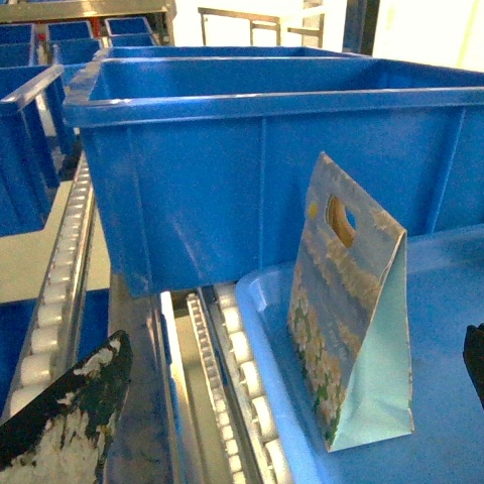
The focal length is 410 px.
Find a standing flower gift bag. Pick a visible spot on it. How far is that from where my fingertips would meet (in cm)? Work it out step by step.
Where the fingertips would meet: at (303, 342), depth ≈ 10.0 cm
Standing flower gift bag: at (349, 323), depth ≈ 22.6 cm
Forward = object depth - fingertip depth = 22.6 - 10.0 = 12.6 cm
Right of the fingertips ≈ 3.6 cm
Down from the fingertips ≈ 1.8 cm
Total distance = sqrt(forward^2 + right^2 + down^2) = sqrt(12.6^2 + 3.6^2 + 1.8^2) = 13.2 cm
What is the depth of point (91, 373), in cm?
8.0
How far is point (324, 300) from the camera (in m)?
0.261
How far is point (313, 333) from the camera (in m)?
0.283
